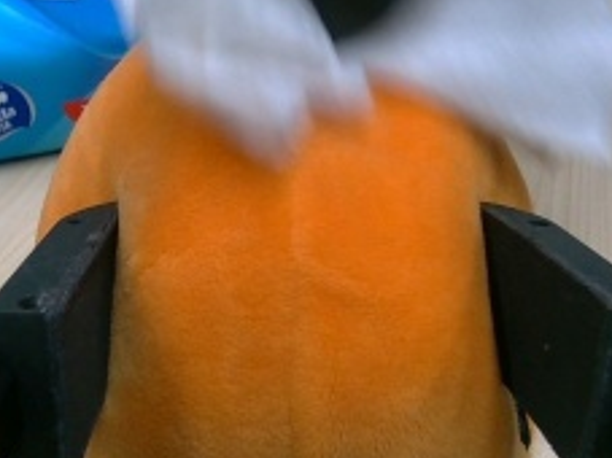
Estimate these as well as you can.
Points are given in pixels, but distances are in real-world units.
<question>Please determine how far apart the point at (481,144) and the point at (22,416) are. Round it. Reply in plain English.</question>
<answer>Best guess: 3 inches.</answer>
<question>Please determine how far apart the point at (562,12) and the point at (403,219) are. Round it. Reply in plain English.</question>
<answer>Best guess: 2 inches.</answer>
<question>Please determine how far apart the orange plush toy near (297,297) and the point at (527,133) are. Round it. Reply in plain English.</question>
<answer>Best guess: 2 inches.</answer>
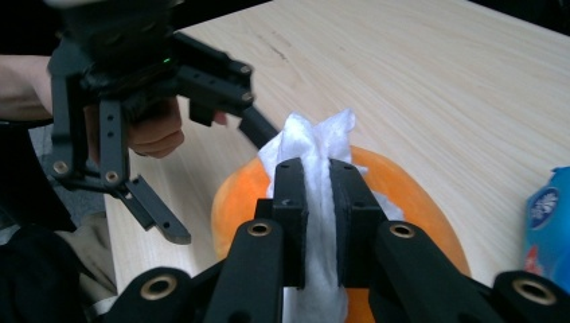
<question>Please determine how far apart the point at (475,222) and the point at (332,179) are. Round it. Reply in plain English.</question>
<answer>Best guess: 8 inches.</answer>
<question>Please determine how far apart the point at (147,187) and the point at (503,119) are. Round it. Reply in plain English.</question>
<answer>Best guess: 13 inches.</answer>
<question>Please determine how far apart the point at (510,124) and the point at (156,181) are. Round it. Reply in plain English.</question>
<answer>Best guess: 14 inches.</answer>
